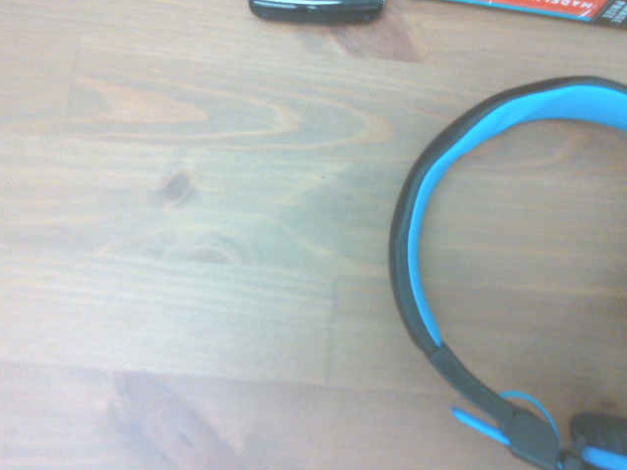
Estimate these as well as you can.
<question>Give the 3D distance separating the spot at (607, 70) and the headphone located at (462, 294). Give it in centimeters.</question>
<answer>11.5</answer>
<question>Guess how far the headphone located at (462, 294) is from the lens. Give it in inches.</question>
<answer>9.8</answer>
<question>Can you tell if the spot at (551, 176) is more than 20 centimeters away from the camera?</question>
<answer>yes</answer>
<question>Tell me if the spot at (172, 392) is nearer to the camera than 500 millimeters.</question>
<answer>yes</answer>
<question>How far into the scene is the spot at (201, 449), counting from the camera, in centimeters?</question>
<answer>24.1</answer>
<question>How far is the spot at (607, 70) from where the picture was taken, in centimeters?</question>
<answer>26.0</answer>
